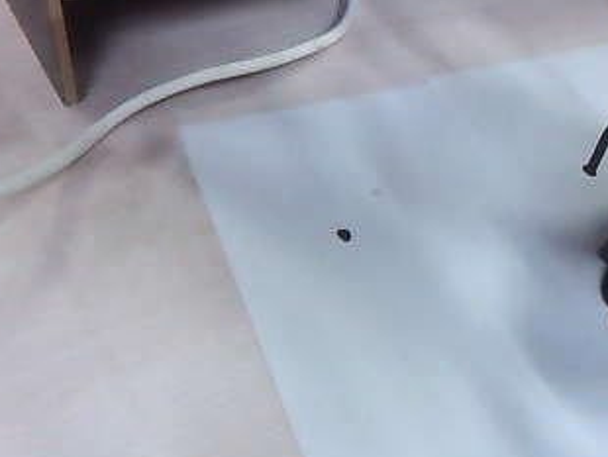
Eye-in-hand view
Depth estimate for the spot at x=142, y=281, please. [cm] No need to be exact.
About 27 centimeters.
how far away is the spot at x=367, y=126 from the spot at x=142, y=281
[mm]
Around 101 millimeters, point to point.
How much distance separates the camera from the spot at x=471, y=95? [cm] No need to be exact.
The camera is 34 centimeters from the spot at x=471, y=95.
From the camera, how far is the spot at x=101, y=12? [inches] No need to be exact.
14 inches or so.
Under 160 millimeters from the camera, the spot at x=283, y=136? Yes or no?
no
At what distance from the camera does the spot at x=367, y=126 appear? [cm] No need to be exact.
I'd say 32 centimeters.
